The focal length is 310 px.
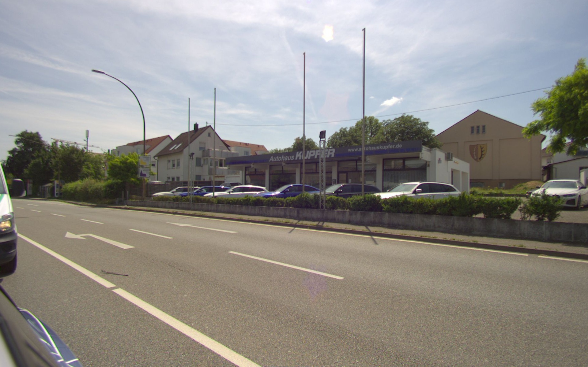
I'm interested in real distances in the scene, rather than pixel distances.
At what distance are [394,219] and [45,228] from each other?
42.5 ft

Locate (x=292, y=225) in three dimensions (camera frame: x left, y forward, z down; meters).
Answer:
(-0.12, 11.05, 1.51)

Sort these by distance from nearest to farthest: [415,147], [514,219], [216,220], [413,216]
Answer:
[514,219] → [413,216] → [216,220] → [415,147]

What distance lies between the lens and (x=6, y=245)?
4929 mm

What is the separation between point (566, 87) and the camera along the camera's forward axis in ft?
24.3

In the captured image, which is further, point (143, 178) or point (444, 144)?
point (444, 144)

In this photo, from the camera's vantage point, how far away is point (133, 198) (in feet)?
83.0

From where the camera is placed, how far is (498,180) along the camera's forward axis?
46.1 meters

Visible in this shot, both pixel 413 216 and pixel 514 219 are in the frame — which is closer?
pixel 514 219

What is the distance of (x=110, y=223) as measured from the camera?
13644mm

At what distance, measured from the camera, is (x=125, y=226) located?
1229 centimetres

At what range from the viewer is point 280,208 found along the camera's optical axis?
13458mm

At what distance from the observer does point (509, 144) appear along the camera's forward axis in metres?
45.6

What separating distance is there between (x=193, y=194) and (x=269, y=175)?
12.8m

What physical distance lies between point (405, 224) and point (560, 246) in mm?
3837

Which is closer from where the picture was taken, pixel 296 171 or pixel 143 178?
pixel 143 178

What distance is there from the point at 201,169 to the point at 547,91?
47.6 metres

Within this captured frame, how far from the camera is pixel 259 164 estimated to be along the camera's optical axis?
2887cm

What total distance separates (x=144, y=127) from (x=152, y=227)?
15.2 meters

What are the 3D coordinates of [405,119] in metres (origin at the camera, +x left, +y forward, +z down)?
(-16.87, 44.41, -8.86)

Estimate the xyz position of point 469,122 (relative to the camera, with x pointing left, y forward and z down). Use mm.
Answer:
(-28551, 48544, -9345)

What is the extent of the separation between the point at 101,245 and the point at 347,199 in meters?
7.94

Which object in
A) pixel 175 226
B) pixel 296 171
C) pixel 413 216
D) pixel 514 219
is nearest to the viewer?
pixel 514 219
